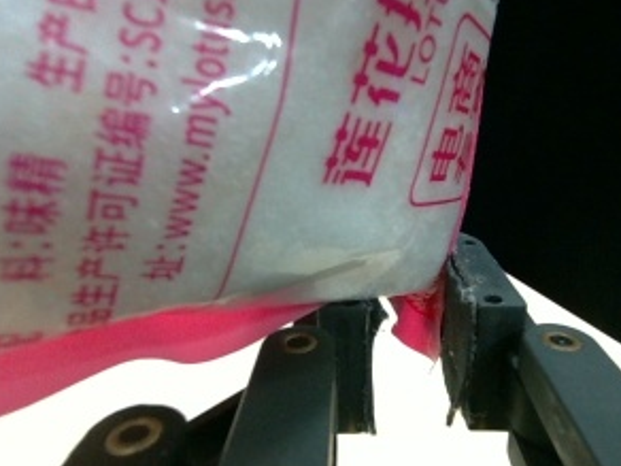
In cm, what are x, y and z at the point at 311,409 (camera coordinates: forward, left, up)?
(5.6, 0.0, -2.1)

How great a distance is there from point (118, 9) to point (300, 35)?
0.061 feet

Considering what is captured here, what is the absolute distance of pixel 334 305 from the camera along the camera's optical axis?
8.0 centimetres

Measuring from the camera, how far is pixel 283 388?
0.061 metres

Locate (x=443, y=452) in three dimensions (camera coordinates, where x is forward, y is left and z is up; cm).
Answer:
(17.5, -5.2, -8.6)

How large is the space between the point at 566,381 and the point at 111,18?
0.068 meters

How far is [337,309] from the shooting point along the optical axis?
0.260ft

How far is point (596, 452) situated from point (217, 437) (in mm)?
47

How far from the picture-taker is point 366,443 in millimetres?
170

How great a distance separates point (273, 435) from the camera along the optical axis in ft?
0.173

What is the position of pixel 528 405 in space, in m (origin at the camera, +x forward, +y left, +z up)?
(0.068, -0.034, -0.027)

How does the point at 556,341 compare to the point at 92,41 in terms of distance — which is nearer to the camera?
the point at 92,41

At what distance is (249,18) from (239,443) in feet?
0.153

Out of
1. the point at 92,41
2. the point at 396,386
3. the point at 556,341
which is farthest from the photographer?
the point at 396,386

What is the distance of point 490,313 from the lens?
7.1 centimetres

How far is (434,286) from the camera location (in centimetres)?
8.8

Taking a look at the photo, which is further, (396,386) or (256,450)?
(396,386)

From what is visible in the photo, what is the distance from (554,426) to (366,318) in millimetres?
33

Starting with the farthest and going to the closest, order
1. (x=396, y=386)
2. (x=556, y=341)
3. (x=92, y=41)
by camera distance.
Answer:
(x=396, y=386) > (x=556, y=341) > (x=92, y=41)

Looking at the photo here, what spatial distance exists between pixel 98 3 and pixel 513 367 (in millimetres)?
74

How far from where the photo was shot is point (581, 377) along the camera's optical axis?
0.059 metres

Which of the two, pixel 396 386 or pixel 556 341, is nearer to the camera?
pixel 556 341

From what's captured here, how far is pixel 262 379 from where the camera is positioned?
0.206 feet
